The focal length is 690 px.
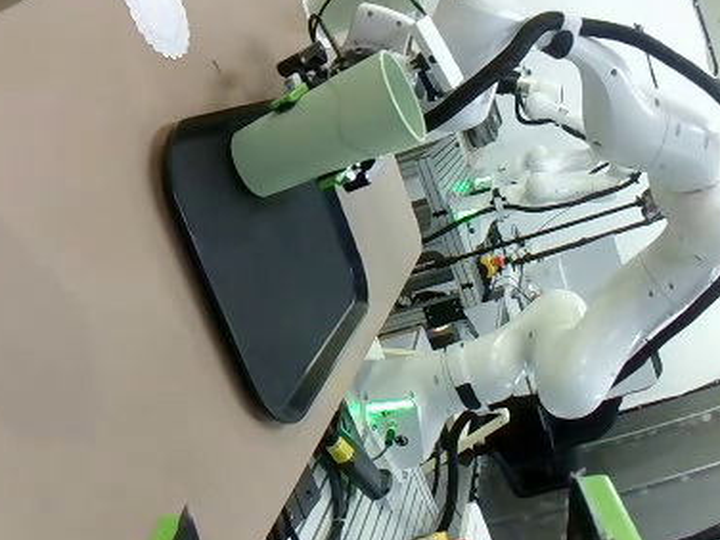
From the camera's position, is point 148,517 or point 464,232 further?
point 464,232

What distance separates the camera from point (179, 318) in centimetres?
46.8

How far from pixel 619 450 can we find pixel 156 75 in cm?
361.5

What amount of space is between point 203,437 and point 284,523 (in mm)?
359

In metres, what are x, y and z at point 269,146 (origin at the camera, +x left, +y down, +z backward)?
(0.078, -0.104, -0.580)

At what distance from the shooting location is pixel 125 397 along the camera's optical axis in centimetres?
38.7

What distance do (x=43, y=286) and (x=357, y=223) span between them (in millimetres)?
625

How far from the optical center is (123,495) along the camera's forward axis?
35.9cm

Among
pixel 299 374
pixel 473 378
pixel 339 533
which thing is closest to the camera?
pixel 299 374

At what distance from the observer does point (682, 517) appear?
3.075 meters

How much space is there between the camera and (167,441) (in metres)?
0.413

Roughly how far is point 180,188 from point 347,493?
57.9cm

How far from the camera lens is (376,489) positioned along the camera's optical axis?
3.103 ft

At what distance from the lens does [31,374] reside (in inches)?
12.63

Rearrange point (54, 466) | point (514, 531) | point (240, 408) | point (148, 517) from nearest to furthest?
point (54, 466) → point (148, 517) → point (240, 408) → point (514, 531)

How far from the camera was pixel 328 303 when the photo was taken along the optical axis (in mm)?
745

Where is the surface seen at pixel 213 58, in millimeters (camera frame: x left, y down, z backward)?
(142, -202, -636)

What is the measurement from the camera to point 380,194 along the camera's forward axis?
109.9cm

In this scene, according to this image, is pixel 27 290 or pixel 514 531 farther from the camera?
pixel 514 531

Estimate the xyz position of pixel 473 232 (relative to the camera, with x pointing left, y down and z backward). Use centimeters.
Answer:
(-43.8, -14.3, -264.3)

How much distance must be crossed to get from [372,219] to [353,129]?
1.528 ft

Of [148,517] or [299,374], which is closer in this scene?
[148,517]

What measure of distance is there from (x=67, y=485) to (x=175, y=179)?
25.7 centimetres
